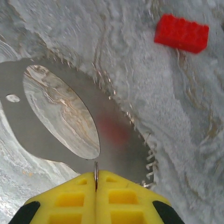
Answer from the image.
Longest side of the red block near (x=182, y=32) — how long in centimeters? 6.7 cm
